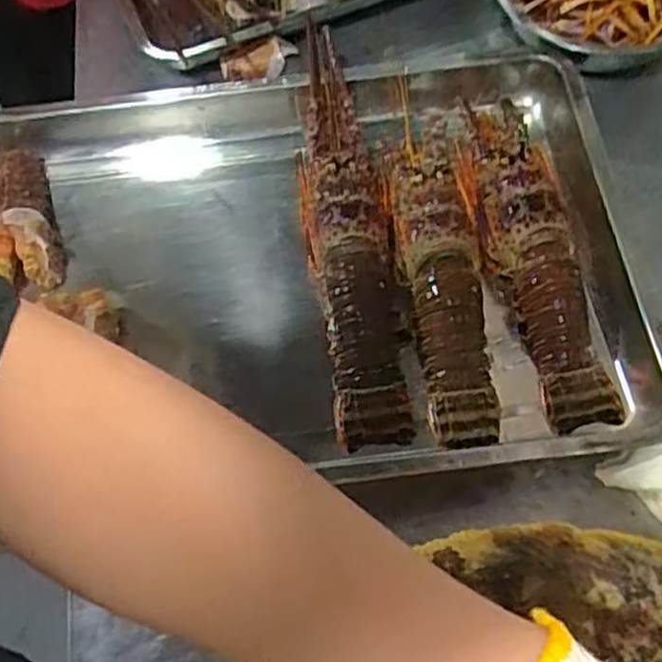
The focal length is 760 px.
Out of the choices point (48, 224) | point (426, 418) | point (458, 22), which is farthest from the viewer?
point (458, 22)

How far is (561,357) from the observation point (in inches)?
23.06

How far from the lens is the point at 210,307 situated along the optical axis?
0.642 meters

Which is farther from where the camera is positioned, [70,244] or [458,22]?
[458,22]

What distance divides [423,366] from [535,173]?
18.0cm

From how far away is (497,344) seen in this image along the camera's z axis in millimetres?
599

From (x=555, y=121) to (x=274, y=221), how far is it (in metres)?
0.268

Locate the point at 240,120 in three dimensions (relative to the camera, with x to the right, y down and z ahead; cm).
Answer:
(-8.3, -19.3, 70.5)

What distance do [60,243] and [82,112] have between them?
11.9cm

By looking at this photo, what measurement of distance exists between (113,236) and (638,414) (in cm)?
45.3

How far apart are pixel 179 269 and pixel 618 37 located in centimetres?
46.9

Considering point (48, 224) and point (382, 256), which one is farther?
point (48, 224)

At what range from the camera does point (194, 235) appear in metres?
0.667

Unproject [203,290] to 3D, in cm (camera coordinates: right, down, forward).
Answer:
(-10.9, -3.4, 64.8)

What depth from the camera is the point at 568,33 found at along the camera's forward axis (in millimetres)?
742

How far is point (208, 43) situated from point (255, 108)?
74 mm

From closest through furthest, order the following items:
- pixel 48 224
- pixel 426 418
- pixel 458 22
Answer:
1. pixel 426 418
2. pixel 48 224
3. pixel 458 22

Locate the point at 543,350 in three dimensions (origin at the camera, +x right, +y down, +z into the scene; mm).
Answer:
(165, 15, 588)

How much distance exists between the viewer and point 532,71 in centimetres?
67.9

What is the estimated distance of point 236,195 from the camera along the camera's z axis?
682mm

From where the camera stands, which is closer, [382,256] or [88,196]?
[382,256]

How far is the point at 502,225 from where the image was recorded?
60.2 cm

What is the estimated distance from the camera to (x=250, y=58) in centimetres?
72.8
